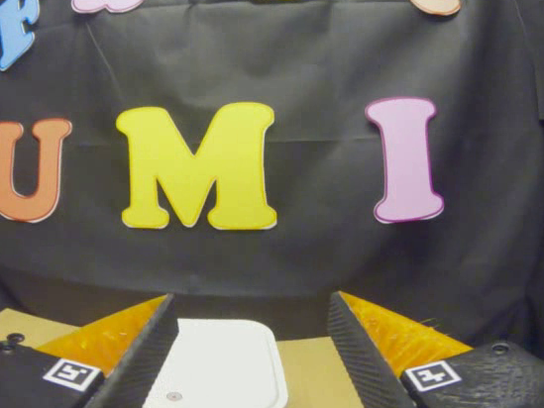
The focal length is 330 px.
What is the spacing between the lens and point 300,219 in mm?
660

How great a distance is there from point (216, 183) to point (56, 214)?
40.9 centimetres

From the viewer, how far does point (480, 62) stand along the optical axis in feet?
1.890

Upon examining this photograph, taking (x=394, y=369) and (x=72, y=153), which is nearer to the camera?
(x=394, y=369)

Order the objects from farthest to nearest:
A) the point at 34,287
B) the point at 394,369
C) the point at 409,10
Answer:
the point at 34,287 → the point at 409,10 → the point at 394,369

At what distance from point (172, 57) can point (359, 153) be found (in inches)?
19.18

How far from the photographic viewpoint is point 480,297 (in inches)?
26.58

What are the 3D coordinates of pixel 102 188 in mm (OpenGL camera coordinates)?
(-383, 29, -641)

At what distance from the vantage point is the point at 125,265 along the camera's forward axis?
0.657m

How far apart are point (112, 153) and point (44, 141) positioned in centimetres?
20.5

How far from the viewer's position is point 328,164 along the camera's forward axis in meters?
0.649

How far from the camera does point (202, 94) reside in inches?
24.99

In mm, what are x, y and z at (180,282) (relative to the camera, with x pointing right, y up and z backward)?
(-199, -205, -666)

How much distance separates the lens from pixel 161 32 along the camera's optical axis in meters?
0.616

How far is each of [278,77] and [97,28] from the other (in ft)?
1.630

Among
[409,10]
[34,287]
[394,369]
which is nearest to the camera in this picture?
[394,369]

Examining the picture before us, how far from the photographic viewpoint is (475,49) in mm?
569

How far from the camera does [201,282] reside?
2.191ft

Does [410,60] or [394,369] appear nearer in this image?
[394,369]

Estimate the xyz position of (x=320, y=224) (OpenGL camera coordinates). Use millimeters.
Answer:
(102, -50, -658)

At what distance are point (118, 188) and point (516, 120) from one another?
98.8 cm

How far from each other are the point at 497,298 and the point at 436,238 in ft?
1.039
